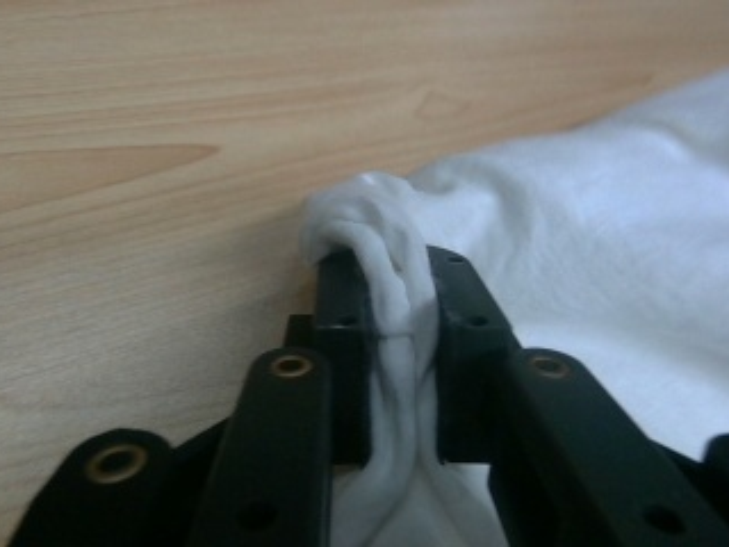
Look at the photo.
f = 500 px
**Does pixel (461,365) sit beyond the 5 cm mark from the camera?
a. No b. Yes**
b.

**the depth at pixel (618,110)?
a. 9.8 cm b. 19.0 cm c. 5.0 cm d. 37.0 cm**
b.

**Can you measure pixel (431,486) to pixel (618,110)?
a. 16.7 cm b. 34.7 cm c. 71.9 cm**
a.

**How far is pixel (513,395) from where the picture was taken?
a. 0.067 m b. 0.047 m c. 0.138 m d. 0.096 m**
a.

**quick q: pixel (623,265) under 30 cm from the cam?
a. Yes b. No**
a.

